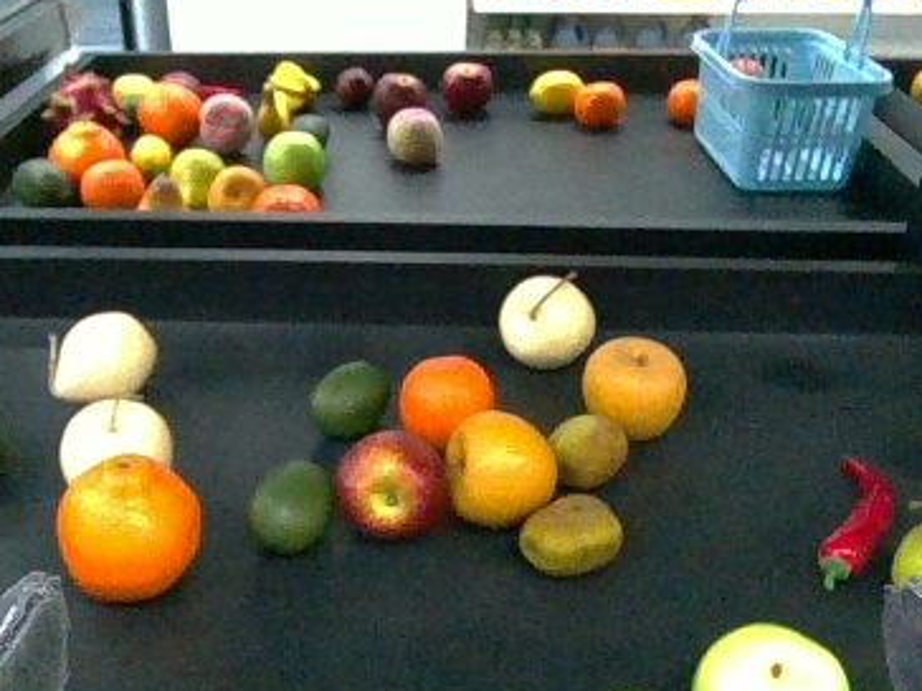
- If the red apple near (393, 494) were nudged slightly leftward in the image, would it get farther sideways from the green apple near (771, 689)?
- Yes.
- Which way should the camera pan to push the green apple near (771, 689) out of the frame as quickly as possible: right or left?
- Left.
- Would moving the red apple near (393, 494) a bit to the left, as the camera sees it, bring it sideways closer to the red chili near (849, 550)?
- No.
